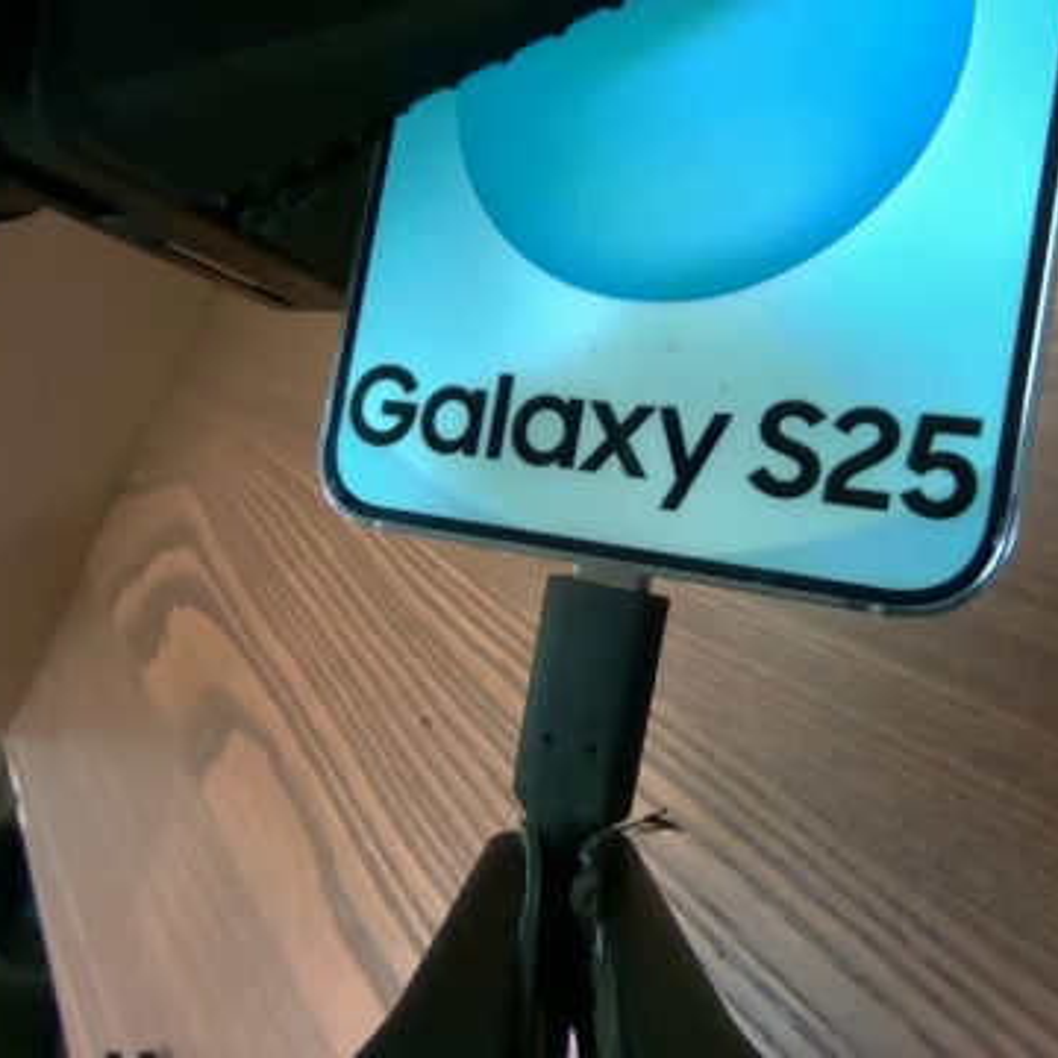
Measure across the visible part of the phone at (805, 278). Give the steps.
Physical size ≈ 6.7 cm
Edges: (370, 211), (1044, 315)
Size in pixels = √((1044 − 370)² + (315 − 211)²) = 682 px
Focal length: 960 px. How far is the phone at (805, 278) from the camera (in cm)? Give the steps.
Distance = focal length × physical size / size in pixels = 960 × 6.7 / 682 = 9.4 cm
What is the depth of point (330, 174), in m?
0.118
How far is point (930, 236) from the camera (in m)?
0.081
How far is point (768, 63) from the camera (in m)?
0.089
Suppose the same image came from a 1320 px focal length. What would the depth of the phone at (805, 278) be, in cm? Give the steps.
Distance = focal length × physical size / size in pixels = 1320 × 6.7 / 682 = 13.0 cm
